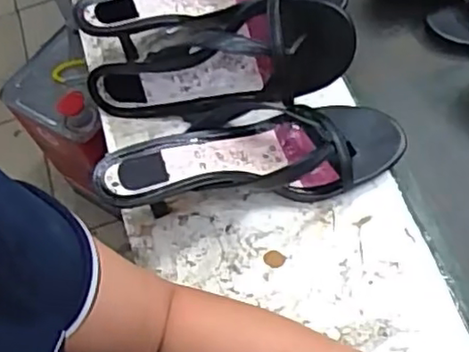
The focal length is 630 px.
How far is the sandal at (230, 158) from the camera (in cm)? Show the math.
Edges: (96, 166), (404, 150)
Real size ≈ 26.3 cm
Apparent size = √((404 - 96)² + (166 - 150)²) = 308 px
Distance = focal length × real size / apparent size = 630 × 26.3 / 308 = 53.8 cm
